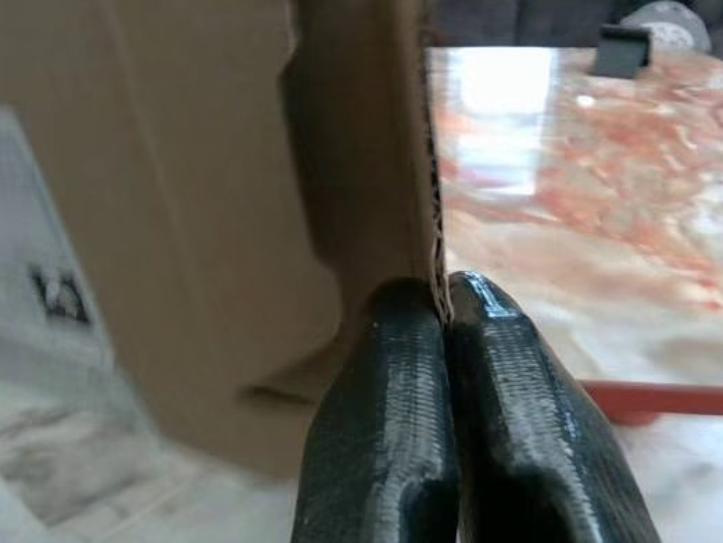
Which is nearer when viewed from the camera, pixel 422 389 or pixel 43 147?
pixel 422 389

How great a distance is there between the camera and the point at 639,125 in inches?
21.74

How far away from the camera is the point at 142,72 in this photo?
10.1cm

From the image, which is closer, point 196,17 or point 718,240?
point 196,17

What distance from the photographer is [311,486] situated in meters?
0.061

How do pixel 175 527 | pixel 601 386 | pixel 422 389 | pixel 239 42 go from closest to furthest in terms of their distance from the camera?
1. pixel 422 389
2. pixel 239 42
3. pixel 601 386
4. pixel 175 527

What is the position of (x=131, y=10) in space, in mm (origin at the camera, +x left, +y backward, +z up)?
(39, -96, 44)

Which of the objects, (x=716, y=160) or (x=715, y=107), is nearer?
(x=716, y=160)

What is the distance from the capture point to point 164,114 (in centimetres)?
10.3

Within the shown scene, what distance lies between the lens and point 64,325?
0.539 feet

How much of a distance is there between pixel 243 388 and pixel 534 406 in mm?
85

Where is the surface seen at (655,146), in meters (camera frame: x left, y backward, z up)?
(-0.269, -0.501, 0.114)

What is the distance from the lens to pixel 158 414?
157 millimetres

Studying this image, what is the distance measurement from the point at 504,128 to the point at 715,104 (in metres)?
0.276

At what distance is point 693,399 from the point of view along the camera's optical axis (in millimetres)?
259

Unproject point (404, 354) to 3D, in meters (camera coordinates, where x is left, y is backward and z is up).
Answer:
(-0.005, -0.067, -0.010)

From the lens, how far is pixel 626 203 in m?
0.406

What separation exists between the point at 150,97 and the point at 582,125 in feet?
1.748

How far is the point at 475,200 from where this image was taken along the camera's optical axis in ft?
1.353

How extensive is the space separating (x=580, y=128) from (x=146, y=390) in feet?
1.659

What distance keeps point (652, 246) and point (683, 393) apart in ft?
0.418

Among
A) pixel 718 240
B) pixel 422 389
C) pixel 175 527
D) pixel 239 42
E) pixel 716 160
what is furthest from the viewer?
pixel 175 527

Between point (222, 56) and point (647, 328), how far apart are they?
266 mm
